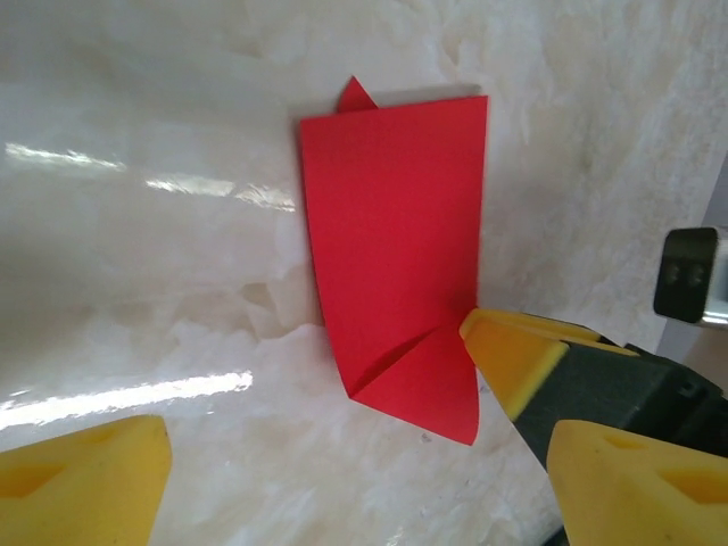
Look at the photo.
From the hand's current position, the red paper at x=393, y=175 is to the right.
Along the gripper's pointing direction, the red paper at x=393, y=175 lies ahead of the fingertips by 96 mm.
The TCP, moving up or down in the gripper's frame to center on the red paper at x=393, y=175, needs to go 33 mm up.
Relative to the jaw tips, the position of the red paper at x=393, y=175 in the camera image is higher.
